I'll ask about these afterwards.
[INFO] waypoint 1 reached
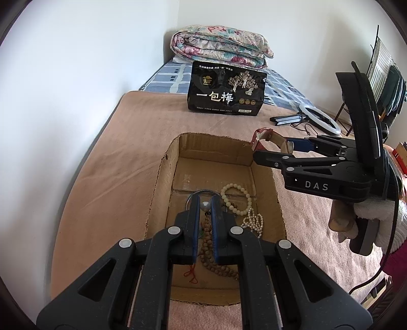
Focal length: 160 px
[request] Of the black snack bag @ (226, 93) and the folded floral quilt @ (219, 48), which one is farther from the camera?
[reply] The folded floral quilt.
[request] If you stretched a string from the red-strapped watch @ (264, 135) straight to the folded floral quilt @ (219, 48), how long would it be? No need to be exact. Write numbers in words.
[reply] One hundred centimetres.
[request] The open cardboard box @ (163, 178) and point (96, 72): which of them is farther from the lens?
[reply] Point (96, 72).
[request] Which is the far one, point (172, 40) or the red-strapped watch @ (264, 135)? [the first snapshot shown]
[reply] Point (172, 40).
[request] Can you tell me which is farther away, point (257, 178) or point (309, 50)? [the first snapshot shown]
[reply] Point (309, 50).
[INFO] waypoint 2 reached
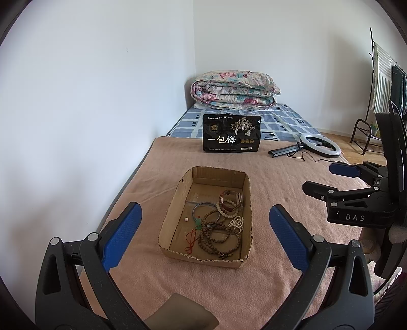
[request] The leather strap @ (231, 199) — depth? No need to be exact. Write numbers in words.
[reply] Forty-two centimetres.
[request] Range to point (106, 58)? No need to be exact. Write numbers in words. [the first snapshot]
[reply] Thirty centimetres.
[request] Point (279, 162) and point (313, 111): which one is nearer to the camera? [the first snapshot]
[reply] Point (279, 162).
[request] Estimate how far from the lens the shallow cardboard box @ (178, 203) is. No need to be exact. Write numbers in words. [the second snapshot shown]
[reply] Thirty-seven centimetres.
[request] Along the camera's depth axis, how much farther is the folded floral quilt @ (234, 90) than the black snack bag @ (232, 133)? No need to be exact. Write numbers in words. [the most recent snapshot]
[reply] Fifty-five centimetres.
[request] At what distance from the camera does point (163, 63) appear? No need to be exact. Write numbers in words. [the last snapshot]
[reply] Seventy-one centimetres.
